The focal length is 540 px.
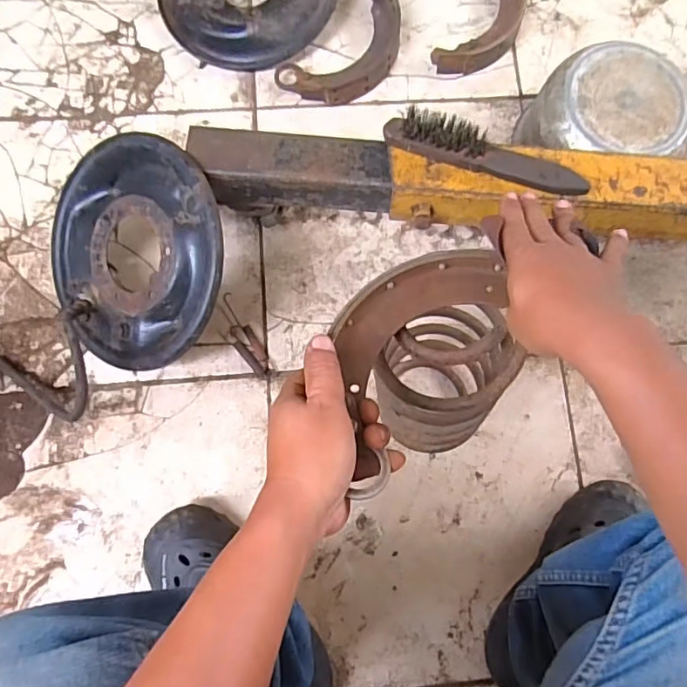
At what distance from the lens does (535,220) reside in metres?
0.416

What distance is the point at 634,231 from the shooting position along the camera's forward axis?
2.103 feet

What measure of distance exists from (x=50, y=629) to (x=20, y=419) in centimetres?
50.6

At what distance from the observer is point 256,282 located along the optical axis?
0.764m

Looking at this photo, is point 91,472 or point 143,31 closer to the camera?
point 91,472

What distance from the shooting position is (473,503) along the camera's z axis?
0.682 m

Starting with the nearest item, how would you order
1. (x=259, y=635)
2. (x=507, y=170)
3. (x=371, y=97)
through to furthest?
(x=259, y=635)
(x=507, y=170)
(x=371, y=97)

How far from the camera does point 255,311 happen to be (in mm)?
753

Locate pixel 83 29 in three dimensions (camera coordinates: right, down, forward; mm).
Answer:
(-383, -465, 867)

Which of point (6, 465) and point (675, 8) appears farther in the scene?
point (675, 8)

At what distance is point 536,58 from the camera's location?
2.739ft

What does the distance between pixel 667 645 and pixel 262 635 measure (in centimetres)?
23.8

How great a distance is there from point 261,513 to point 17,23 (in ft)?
2.979

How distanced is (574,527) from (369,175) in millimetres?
483

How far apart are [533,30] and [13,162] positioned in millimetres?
793

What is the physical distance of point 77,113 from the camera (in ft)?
2.751

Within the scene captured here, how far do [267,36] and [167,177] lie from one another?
32.1cm

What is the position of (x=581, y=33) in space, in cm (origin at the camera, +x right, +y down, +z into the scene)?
(37.3, -48.1, 84.4)

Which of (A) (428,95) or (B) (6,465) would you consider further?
(A) (428,95)

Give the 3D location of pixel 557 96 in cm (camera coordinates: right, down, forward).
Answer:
(27.4, -31.4, 68.9)

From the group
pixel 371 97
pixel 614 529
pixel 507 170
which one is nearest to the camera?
pixel 614 529

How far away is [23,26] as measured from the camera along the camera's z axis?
34.20 inches

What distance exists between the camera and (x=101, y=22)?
868 millimetres
